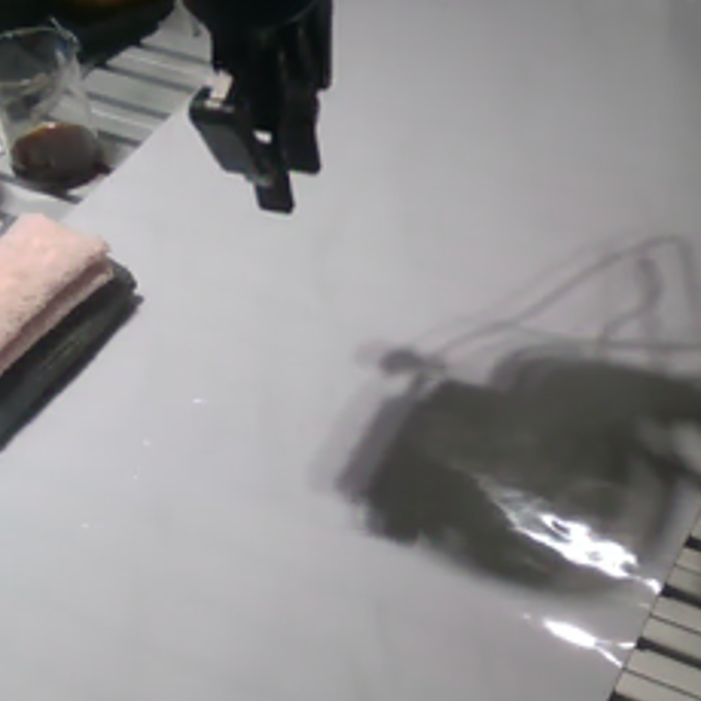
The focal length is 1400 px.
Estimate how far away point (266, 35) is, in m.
0.753
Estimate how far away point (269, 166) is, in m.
0.791
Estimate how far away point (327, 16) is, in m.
0.816
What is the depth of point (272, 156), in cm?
78.9
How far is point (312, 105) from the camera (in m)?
0.828
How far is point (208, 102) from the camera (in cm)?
73.4
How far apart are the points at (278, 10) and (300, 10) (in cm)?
1.3
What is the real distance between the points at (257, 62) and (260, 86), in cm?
1.4
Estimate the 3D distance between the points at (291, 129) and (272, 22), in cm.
12.2
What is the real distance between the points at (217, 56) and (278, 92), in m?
0.041
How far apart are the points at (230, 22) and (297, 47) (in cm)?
6.2
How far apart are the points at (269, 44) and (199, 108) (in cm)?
5.7
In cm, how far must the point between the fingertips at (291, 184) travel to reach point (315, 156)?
2.5
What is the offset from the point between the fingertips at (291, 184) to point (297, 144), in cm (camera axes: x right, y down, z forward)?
0.3, -2.5, 0.7
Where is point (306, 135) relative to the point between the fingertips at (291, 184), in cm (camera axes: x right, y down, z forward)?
0.9, -2.9, -0.1
